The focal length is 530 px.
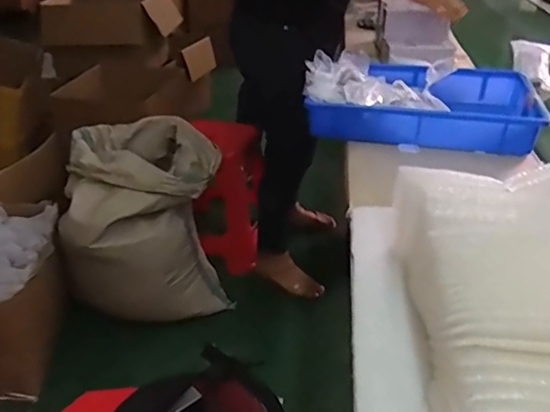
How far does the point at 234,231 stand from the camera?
74.93 inches

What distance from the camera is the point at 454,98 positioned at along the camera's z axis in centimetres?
120.3

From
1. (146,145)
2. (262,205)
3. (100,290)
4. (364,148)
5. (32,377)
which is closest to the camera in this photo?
(364,148)

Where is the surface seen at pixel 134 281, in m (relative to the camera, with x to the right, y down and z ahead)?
(-0.405, 0.220, 1.500)

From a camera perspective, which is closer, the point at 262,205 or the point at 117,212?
the point at 117,212

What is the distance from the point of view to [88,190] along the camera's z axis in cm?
142.1

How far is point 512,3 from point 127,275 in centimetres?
202.8

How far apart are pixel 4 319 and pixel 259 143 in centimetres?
96.7

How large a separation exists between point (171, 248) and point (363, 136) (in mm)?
750

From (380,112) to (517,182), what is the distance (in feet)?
1.332

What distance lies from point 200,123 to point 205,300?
25.35 inches

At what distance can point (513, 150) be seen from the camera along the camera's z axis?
3.174 ft

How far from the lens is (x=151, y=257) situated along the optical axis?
4.902 feet

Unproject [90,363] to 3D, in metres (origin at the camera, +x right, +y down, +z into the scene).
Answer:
(-0.508, 0.433, 1.423)

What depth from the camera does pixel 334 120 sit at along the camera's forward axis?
1012mm

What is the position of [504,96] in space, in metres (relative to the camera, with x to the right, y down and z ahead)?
(0.494, -0.238, 1.170)

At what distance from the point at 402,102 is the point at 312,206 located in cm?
104.4

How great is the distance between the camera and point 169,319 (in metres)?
1.591

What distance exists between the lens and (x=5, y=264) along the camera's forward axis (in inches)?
54.87

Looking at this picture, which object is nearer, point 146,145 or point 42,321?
point 42,321

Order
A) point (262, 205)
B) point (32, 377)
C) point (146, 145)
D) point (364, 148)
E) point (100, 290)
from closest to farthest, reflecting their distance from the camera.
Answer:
point (364, 148) < point (32, 377) < point (100, 290) < point (146, 145) < point (262, 205)

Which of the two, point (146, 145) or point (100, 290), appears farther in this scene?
point (146, 145)

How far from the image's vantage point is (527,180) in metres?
0.632
